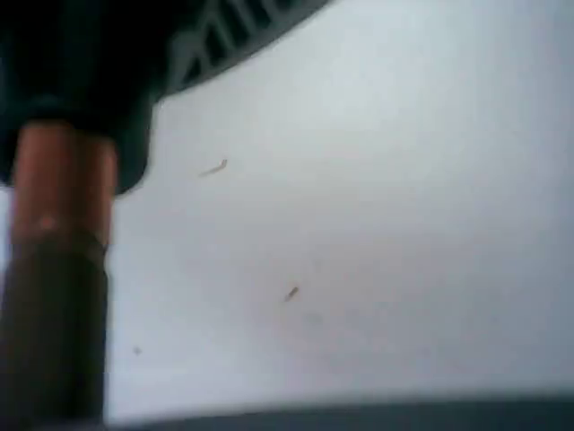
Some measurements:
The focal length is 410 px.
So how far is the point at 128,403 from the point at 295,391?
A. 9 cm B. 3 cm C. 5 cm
A. 9 cm
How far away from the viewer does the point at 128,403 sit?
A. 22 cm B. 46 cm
A. 22 cm
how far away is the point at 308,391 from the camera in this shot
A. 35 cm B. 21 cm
B. 21 cm
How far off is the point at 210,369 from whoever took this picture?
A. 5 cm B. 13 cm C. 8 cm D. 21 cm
D. 21 cm
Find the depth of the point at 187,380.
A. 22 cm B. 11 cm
A. 22 cm
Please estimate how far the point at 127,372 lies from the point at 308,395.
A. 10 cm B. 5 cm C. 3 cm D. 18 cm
A. 10 cm
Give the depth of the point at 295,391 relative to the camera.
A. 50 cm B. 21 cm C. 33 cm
B. 21 cm
